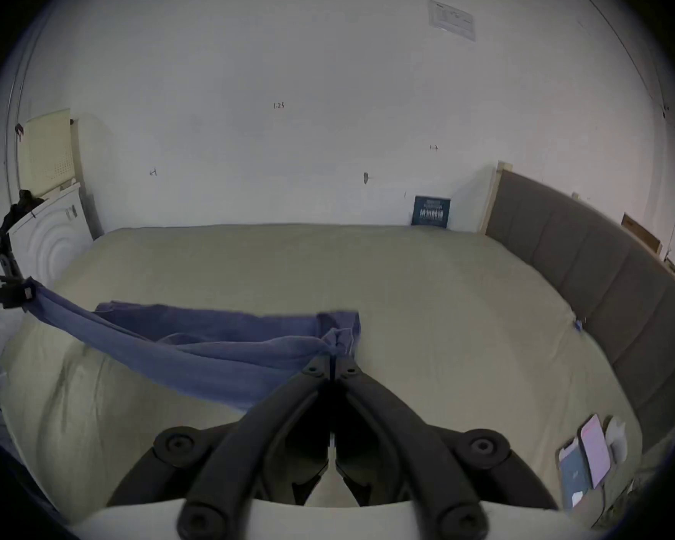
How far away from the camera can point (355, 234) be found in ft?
2.533

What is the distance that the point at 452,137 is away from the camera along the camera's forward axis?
70.0cm

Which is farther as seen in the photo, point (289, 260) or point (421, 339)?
point (289, 260)

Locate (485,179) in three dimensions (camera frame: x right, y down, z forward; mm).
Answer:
(678, -407, 793)

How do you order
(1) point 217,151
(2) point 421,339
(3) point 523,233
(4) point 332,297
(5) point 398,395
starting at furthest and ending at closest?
(1) point 217,151 → (3) point 523,233 → (4) point 332,297 → (2) point 421,339 → (5) point 398,395

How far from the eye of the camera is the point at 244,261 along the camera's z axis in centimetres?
58.7

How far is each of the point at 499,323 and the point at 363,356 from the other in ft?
1.054

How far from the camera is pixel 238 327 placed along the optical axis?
379mm

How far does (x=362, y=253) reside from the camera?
2.143ft

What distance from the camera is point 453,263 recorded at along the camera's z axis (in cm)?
60.8

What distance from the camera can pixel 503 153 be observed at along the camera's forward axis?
718mm

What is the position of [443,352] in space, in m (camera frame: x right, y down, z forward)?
(0.192, 0.151, 0.351)

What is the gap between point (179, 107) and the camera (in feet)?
1.839

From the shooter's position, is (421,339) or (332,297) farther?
(332,297)

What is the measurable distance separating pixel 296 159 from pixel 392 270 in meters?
0.546

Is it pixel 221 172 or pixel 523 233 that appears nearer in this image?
pixel 523 233

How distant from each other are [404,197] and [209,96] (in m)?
0.903

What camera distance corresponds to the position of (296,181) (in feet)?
2.608

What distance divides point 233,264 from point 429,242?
0.656m

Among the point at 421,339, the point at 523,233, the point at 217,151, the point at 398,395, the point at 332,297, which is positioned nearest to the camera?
the point at 398,395

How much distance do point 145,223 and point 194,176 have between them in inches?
16.98

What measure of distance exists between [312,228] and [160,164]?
0.778 m

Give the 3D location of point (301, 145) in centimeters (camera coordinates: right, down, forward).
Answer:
(-13.4, -46.2, 71.7)
